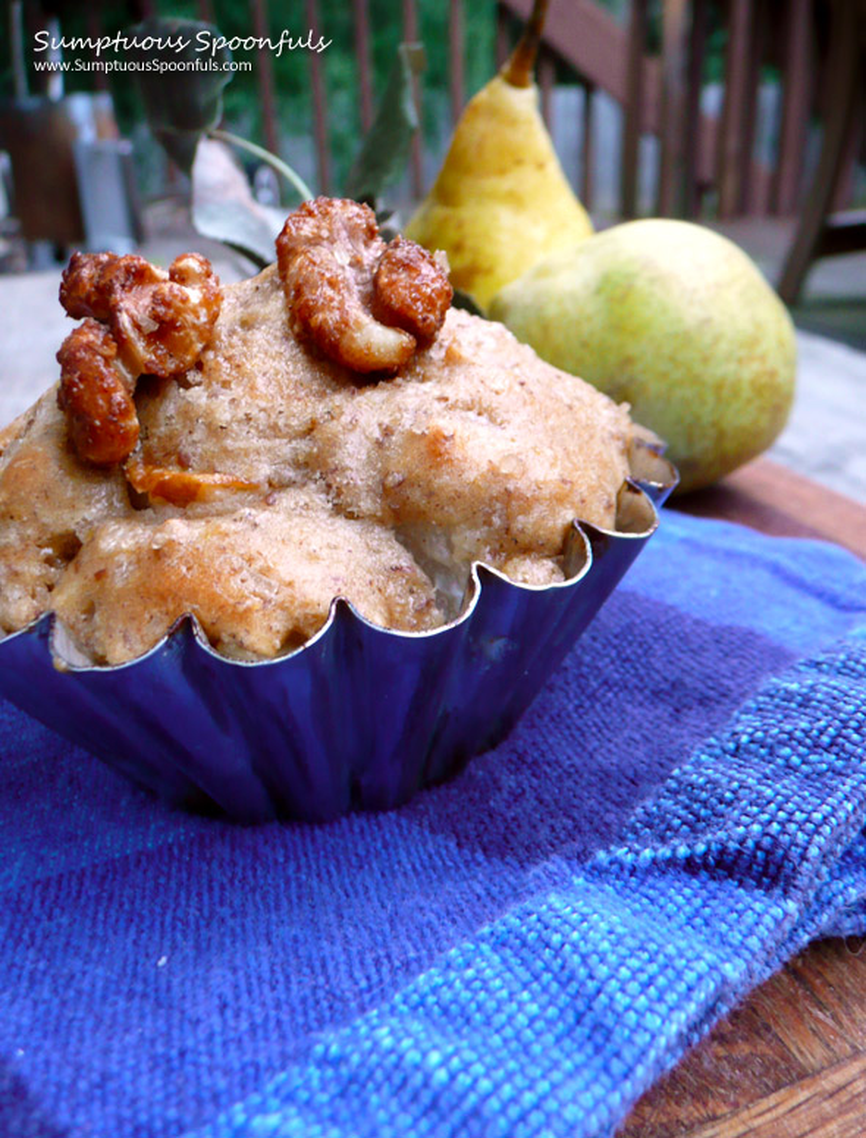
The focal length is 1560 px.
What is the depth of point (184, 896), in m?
0.219
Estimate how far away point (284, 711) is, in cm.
21.7
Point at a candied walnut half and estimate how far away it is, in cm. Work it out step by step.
Position in the image: (128, 341)
Edge pixels: (75, 450), (185, 253)
Apparent size = sqrt((185 - 75)^2 + (450 - 253)^2) = 226 px
True size ≈ 3.3 cm
Distance = focal length * true size / apparent size = 1560 * 3.3 / 226 = 22.8 cm
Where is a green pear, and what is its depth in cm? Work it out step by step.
Position in the image: (667, 336)
Edge pixels: (543, 260), (787, 416)
Apparent size = sqrt((787 - 543)^2 + (416 - 260)^2) = 290 px
True size ≈ 6.3 cm
Distance = focal length * true size / apparent size = 1560 * 6.3 / 290 = 33.9 cm
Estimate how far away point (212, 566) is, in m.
0.214
